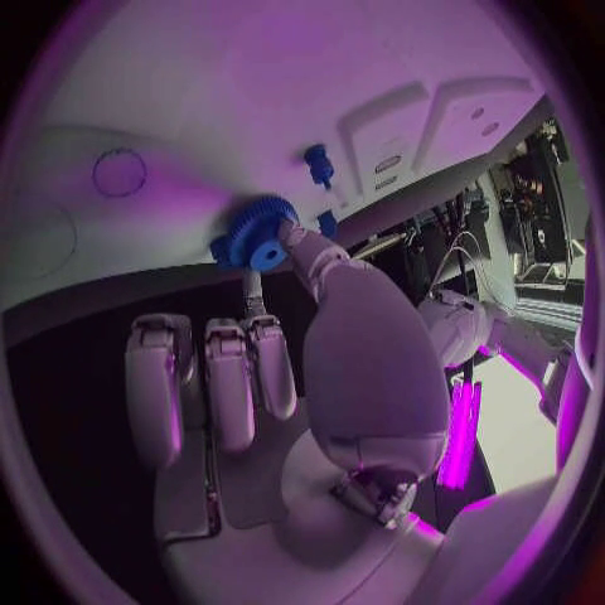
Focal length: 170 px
Input: Which is closer to the camera if you compare the spot at pixel (x=296, y=121) and the spot at pixel (x=424, y=153)?
Output: The spot at pixel (x=296, y=121)
Input: distance camera the spot at pixel (x=415, y=159)
Output: 12.5 cm
Input: What distance separates the spot at pixel (x=342, y=126) from the camera?
Output: 7.8 cm
Input: Say the depth of the spot at pixel (x=213, y=187).
Output: 8.4 cm
